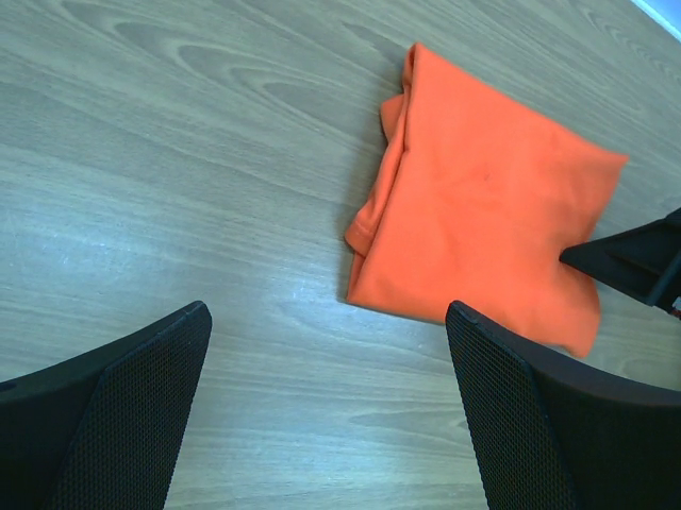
Prompt: Please say whether the fabric at pixel [485, 188] lies to the right of the robot's hand. Write 1 for yes and 0 for no.
Response: 1

Prompt: how much further does the gripper need to advance to be level with the fabric at pixel [485, 188]
Measure in m.
Response: Roughly 0.17 metres ahead of the tips.

